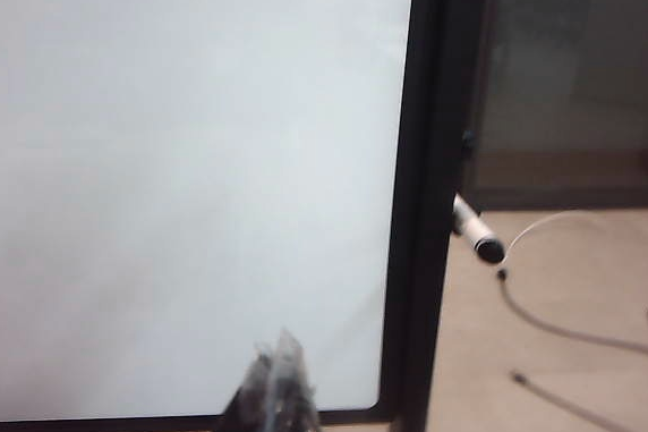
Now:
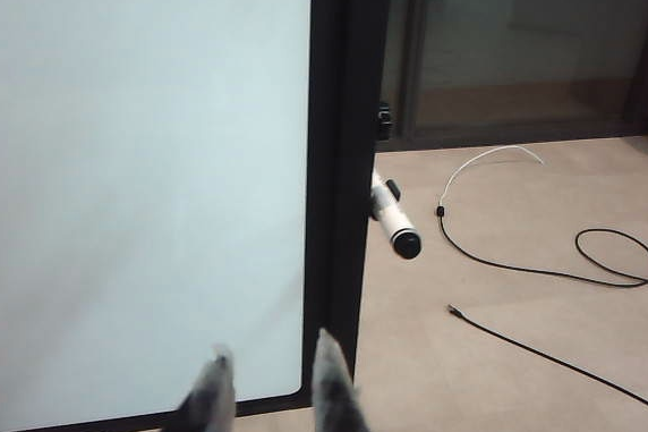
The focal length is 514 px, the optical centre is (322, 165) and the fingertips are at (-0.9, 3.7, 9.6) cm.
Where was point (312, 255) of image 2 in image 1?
[394, 267]
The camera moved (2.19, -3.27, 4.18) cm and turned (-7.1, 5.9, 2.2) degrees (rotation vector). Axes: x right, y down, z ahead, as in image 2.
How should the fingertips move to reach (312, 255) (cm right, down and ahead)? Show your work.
Match in image 1: (394, 267)
Lens distortion: small
With the camera's turn undone = (394, 267) rotated by (7.1, -5.9, -2.2) degrees = (342, 200)
Disparity in y = 200 − 255 = -55 px
Pixels from centre = 200 − 165 = 35 px
Depth = (focal length × move down − pixels from centre × move ahead) ÷ disparity = (514 × (-3.27) − 35 × 4.18) ÷ (-55) = (-1680.78 − 146.3) ÷ (-55) = -1827.08 ÷ (-55) = 33.2 cm
Right of the camera = (x − centre x) × depth ÷ focal length = (312 − 322) × 33.2 ÷ 514 = -0.6 cm
Down from the camera = (y − centre y) × depth ÷ focal length = (255 − 165) × 33.2 ÷ 514 = 5.8 cm
Offset = (right, down, depth) − fingertips = (-0.6, 5.8, 33.2) − (-0.9, 3.7, 9.6) = (0.3, 2.1, 23.6) cm
Between the fingers? no
